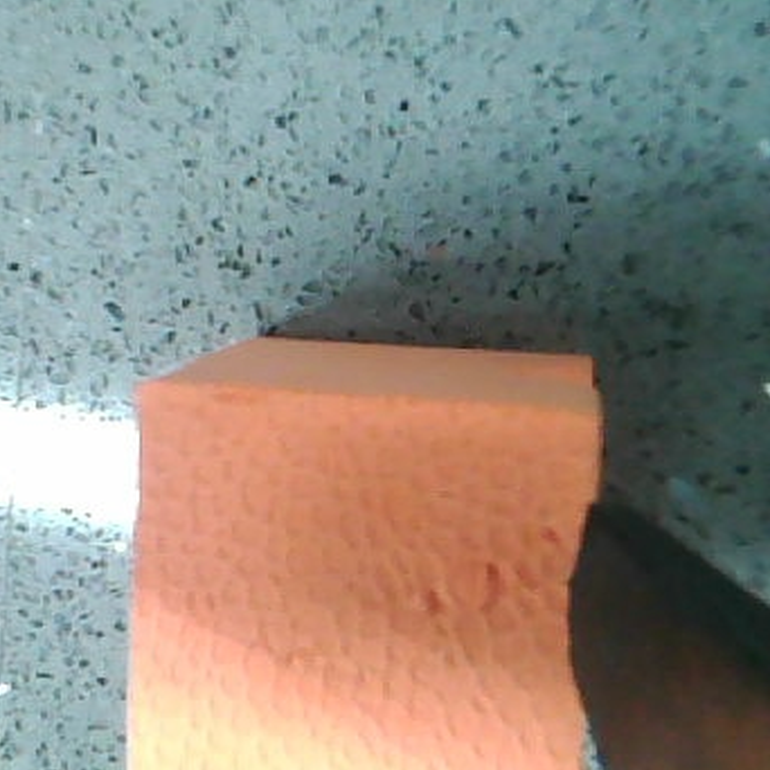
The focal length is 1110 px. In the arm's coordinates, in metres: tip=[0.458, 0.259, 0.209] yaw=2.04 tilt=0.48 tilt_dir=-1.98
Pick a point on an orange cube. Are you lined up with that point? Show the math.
Orange cube: pixel (368, 579)
Spot straight below the gripper: (312, 548)
Error right in the picture ≈ 0.007 m
Error up in the picture ≈ -0.004 m
Picture right, in the arm's axes = (cos(yaw), sin(yaw)) = (cos(2.04), sin(2.04)) = (-0.452, 0.892)
Picture up, in the arm's axes = (-sin(yaw), cos(yaw)) = (-0.892, -0.452)
Move = error right × picture right + error up × picture up = 0.007 × (-0.452, 0.892) + (-0.004) × (-0.892, -0.452) = (0.000, 0.008) m
Target = tip + move = (0.458, 0.259) + (0.000, 0.008) = (0.458, 0.267) m
Length of the move = √(0.000² + 0.008²) = 0.008 m
Lined up (within 0.02 m)? 0.008 < 0.02, so yes
